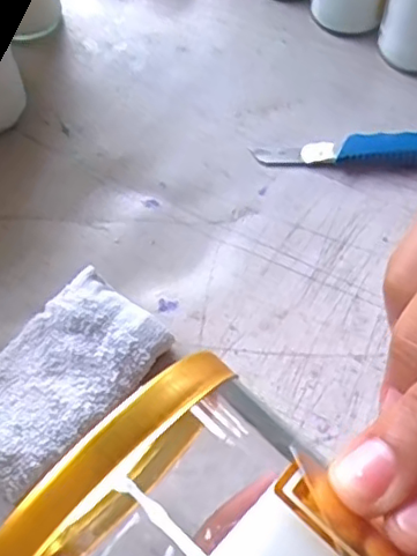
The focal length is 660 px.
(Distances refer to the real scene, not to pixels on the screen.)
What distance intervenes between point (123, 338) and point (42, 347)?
46 mm

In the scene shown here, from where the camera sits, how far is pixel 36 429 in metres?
0.35

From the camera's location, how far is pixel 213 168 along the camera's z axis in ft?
1.60

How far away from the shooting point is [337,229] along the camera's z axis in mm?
450

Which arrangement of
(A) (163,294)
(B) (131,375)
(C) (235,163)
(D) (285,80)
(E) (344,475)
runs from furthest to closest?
(D) (285,80)
(C) (235,163)
(A) (163,294)
(B) (131,375)
(E) (344,475)

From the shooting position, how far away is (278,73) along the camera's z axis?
1.798 feet

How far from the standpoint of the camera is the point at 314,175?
479 millimetres

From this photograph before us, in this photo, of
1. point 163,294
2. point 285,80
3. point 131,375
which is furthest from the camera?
point 285,80

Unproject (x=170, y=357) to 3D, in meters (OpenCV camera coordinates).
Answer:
(-0.022, 0.047, 0.392)

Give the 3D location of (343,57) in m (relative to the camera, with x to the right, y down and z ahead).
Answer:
(0.114, -0.186, 0.562)

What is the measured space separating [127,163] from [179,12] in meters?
0.19

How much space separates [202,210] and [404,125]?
0.610 feet

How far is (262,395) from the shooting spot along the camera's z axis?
0.38 metres

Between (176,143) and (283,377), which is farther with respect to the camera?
(176,143)

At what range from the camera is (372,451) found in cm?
11.9

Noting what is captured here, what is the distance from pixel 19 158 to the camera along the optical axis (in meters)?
0.49

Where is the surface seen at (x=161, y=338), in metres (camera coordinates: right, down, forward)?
(-0.027, 0.035, 0.381)

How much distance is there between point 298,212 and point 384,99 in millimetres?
148

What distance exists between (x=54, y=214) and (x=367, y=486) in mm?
376

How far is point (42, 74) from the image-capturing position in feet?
1.76

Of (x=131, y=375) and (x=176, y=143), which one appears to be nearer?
(x=131, y=375)

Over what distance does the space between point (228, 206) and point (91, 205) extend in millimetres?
94

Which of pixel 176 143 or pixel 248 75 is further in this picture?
pixel 248 75
